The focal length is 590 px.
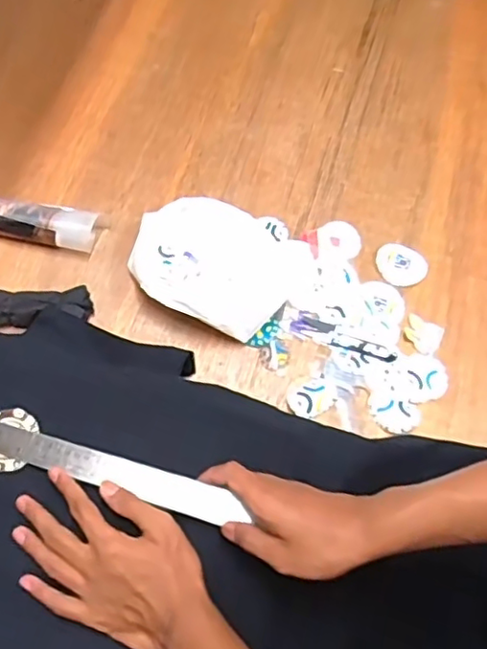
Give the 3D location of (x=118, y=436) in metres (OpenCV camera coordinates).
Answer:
(-0.119, 0.105, 0.568)

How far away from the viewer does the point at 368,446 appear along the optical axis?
2.040 feet

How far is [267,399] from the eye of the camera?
0.719m

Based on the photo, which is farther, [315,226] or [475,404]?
[315,226]

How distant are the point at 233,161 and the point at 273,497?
1.649 ft

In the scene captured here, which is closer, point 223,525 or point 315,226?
point 223,525

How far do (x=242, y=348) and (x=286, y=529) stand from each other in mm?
284

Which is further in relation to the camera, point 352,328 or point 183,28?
point 183,28

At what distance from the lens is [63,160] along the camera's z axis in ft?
2.687

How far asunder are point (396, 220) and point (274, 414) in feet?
1.170

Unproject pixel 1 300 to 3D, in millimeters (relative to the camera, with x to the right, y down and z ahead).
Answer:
(-295, -30, 709)

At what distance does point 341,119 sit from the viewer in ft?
2.867

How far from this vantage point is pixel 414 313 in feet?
2.526

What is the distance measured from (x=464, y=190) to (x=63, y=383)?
1.996ft

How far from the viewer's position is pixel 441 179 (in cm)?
84.6

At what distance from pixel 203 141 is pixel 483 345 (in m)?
0.468

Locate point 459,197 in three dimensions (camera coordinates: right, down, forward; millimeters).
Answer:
(306, -182, 840)

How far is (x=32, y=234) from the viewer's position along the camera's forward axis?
2.440ft

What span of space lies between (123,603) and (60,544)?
0.074 meters

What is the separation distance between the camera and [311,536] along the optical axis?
48.3 cm

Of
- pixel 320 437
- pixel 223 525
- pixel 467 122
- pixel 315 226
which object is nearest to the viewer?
pixel 223 525

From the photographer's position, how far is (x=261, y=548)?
0.503m

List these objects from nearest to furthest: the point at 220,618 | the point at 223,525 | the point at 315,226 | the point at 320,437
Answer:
the point at 220,618
the point at 223,525
the point at 320,437
the point at 315,226
